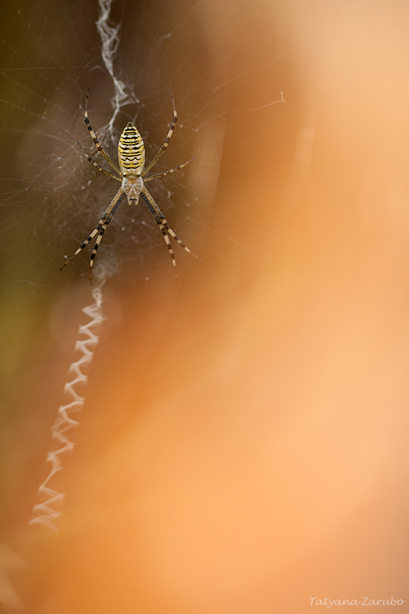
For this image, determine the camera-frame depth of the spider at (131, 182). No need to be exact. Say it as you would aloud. Three inches
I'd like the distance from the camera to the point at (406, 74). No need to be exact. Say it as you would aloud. Two inches
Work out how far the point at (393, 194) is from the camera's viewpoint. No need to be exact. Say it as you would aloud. Two inches
